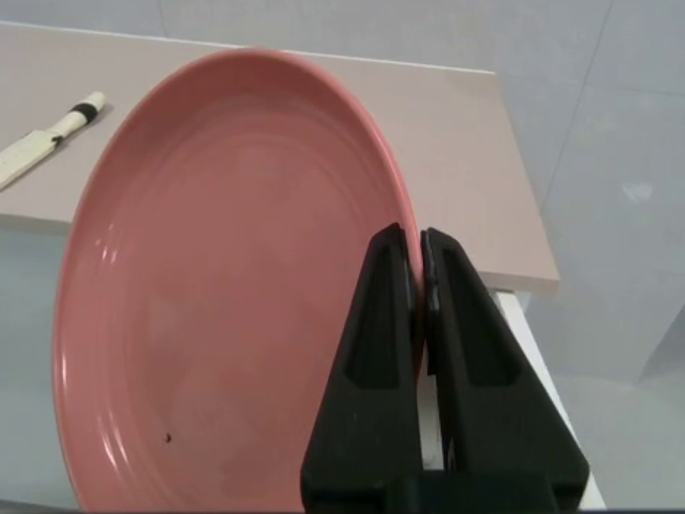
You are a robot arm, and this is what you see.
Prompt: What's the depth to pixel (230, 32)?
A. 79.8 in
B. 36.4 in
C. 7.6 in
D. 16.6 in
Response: B.

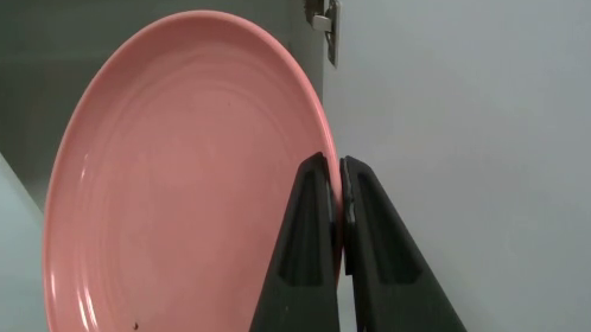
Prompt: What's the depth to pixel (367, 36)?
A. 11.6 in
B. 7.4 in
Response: A.

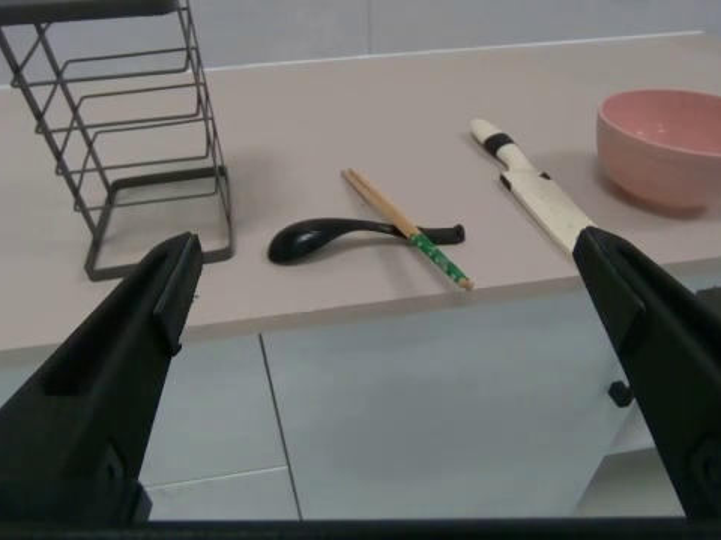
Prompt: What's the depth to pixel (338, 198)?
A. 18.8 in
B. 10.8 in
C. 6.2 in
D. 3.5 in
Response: A.

